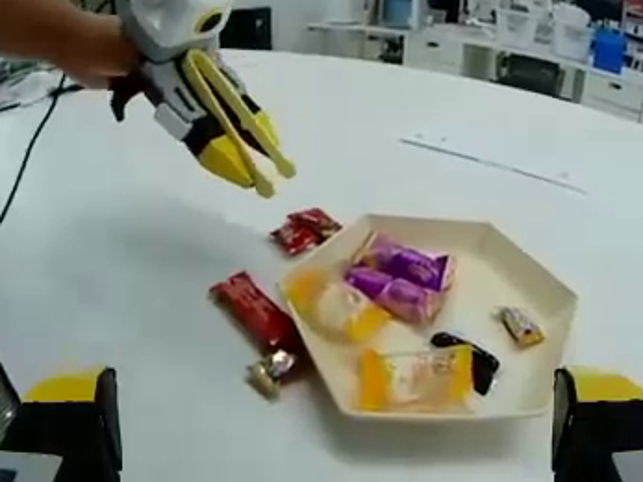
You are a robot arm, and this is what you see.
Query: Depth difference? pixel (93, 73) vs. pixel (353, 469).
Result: 91 mm
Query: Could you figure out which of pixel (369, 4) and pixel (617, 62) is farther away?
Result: pixel (369, 4)
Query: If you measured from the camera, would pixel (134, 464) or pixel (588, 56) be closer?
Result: pixel (134, 464)
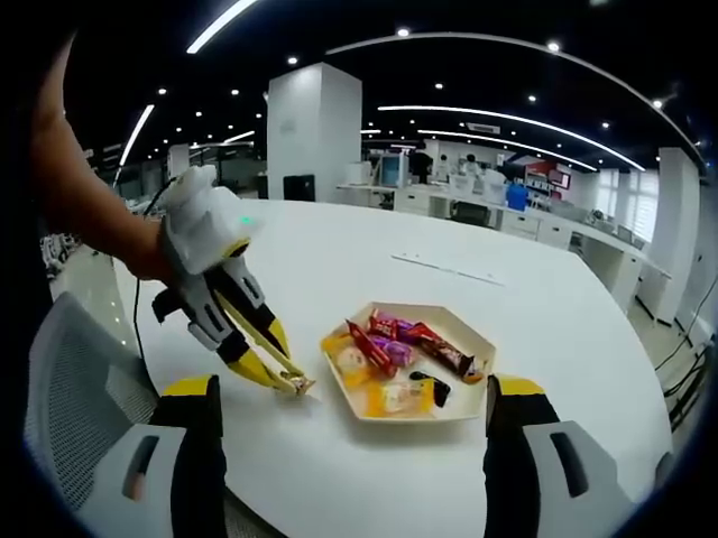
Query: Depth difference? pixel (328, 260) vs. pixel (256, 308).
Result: 361 mm
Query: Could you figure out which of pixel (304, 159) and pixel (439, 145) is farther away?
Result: pixel (439, 145)
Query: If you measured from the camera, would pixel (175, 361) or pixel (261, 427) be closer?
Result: pixel (261, 427)
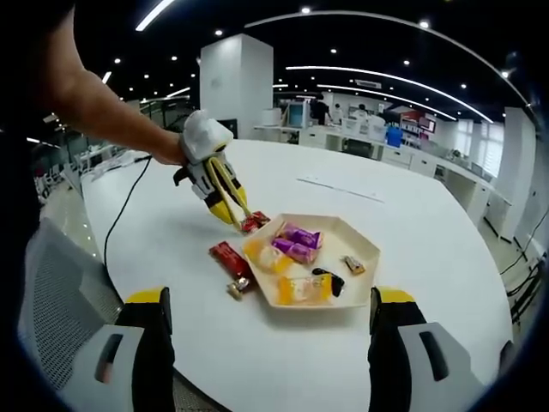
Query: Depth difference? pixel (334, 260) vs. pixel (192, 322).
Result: 98 mm
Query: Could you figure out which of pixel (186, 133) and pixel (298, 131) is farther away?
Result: pixel (298, 131)
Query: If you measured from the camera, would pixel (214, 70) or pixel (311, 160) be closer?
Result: pixel (311, 160)
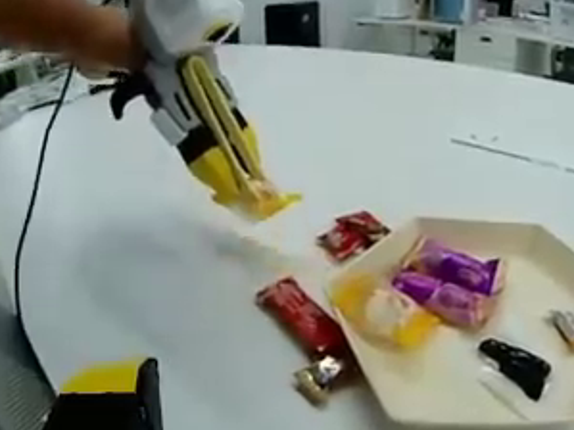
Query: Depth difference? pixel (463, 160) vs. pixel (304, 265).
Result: 150 mm
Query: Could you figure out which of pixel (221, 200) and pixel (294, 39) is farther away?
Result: pixel (294, 39)
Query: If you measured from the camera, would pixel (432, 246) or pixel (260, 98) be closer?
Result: pixel (432, 246)
